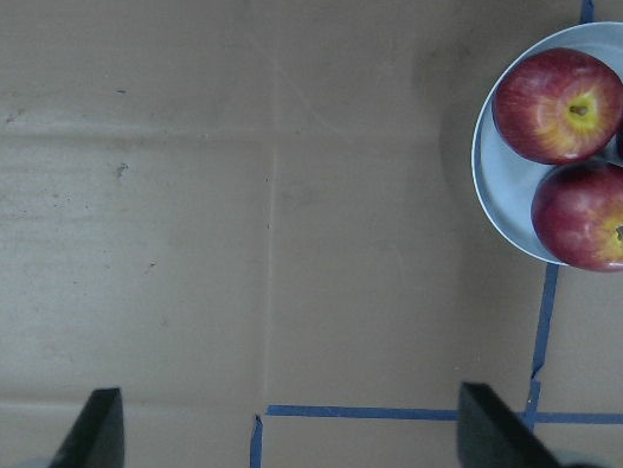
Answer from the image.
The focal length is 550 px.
**Question:** Suppose you stand behind the camera facing the same way. Which shoulder, right or left, is the plate at (506,179) farther from? Return JSON.
**Answer:** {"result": "left"}

**Question:** Bucketing x into two bins where bin 0 is the left half, which does the apple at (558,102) fall in, column 0 or column 1? Return JSON.
**Answer:** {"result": "column 1"}

**Question:** If this photo were printed as a transparency, would the apple appear on the right or left when viewed face-up? Return JSON.
**Answer:** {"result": "right"}

